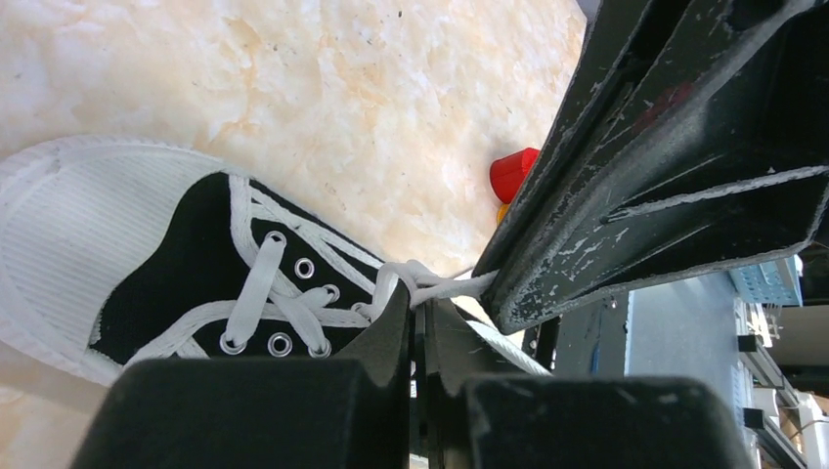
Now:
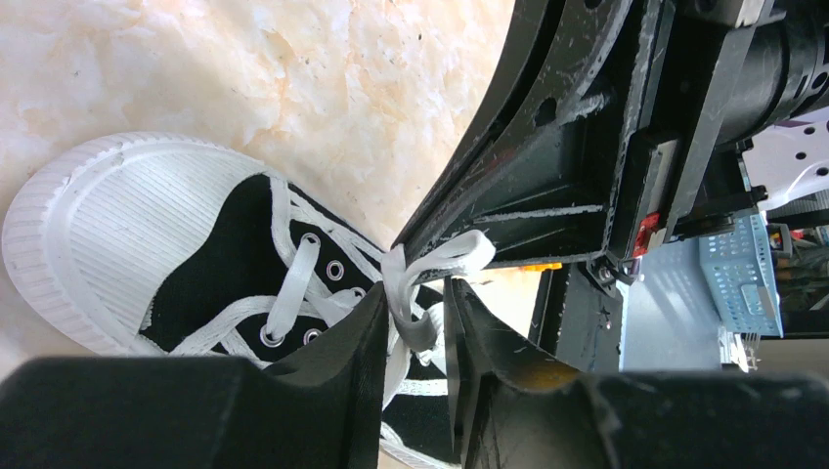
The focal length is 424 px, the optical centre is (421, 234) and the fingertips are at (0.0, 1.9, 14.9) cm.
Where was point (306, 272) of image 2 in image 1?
[269, 272]
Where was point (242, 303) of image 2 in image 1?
[200, 310]
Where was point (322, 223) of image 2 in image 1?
[287, 219]
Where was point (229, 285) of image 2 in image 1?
[185, 292]
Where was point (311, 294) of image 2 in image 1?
[277, 295]
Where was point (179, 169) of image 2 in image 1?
[124, 173]
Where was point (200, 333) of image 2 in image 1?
[154, 344]
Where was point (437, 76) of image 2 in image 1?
[420, 55]
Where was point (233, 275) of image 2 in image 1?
[189, 280]
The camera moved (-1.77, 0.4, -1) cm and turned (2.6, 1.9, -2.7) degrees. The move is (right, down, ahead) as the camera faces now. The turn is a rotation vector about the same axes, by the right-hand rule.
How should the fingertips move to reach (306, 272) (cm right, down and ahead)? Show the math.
Same point in image 1: (269, 272)
Lens distortion: small
Without the rotation = (269, 272) rotated by (-2.6, -1.9, 2.7) degrees = (250, 284)
Shift in x = 250 - 306 = -56 px
Pixels from centre = 250 - 421 = -171 px
Depth = (focal length * move right - pixels from centre * move ahead) / shift = (424 * (-1.77) - (-171) * (-1)) / (-56) = (-750.48 - 171) / (-56) = -921.48 / (-56) = 16.5 cm
Right of the camera = (x - centre x) * depth / focal length = (306 - 421) * 16.5 / 424 = -4.5 cm
Down from the camera = (y - centre y) * depth / focal length = (272 - 234) * 16.5 / 424 = 1.5 cm
Offset = (right, down, depth) - fingertips = (-4.5, 1.5, 16.5) - (0.0, 1.9, 14.9) = (-4.5, -0.4, 1.6) cm
Between the fingers? maybe
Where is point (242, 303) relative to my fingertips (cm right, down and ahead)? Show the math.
Same point in image 1: (200, 310)
Lens distortion: small
Without the rotation = (200, 310) rotated by (-2.6, -1.9, 2.7) degrees = (176, 320)
Shift in x = 176 - 242 = -66 px
Pixels from centre = 176 - 421 = -245 px
Depth = (focal length * move right - pixels from centre * move ahead) / shift = (424 * (-1.77) - (-245) * (-1)) / (-66) = (-750.48 - 245) / (-66) = -995.48 / (-66) = 15.1 cm
Right of the camera = (x - centre x) * depth / focal length = (242 - 421) * 15.1 / 424 = -6.4 cm
Down from the camera = (y - centre y) * depth / focal length = (303 - 234) * 15.1 / 424 = 2.5 cm
Offset = (right, down, depth) - fingertips = (-6.4, 2.5, 15.1) - (0.0, 1.9, 14.9) = (-6.4, 0.6, 0.2) cm
Between the fingers? no
